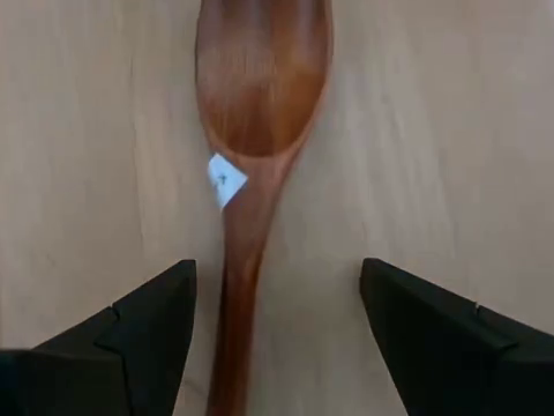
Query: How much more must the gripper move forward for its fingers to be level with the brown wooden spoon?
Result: 2.7 centimetres
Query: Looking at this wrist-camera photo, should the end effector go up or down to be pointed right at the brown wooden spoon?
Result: up
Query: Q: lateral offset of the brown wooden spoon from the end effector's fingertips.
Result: 0.4 centimetres to the left
